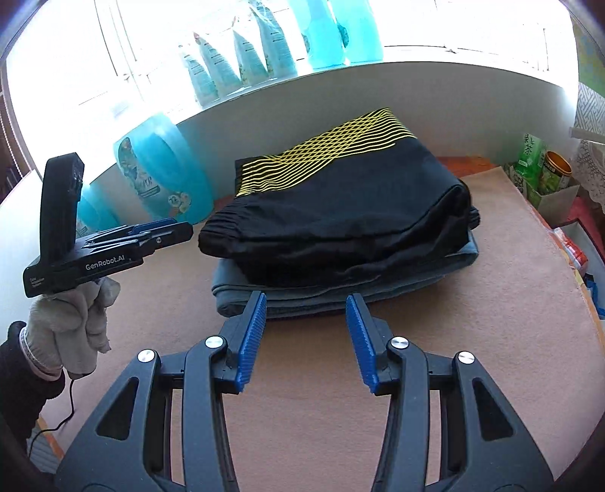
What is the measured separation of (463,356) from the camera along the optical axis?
0.201ft

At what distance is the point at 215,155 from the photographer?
0.391 meters

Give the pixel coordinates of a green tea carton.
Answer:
(529, 158)

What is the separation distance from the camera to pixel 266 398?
0.550ft

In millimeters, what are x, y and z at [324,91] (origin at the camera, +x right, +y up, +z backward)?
(33, 231, -311)

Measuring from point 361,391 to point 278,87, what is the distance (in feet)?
1.310

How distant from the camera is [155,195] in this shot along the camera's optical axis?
369 millimetres

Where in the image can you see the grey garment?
(340, 294)

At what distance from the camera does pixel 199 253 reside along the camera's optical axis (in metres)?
0.338

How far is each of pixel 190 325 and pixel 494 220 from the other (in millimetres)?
411

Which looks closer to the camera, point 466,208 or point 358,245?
point 466,208

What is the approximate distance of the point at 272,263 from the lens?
19.1 centimetres

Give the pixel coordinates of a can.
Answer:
[556,166]

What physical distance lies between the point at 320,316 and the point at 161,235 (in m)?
0.167

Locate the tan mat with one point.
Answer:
(504,340)

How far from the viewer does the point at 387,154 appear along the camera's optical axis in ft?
0.719

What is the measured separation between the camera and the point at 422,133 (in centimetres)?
34.4

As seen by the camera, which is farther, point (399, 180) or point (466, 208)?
point (399, 180)

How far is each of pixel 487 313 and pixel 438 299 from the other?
0.180ft

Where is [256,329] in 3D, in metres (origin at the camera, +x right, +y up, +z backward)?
(-0.020, -0.037, -0.091)

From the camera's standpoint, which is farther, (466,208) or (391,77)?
(391,77)
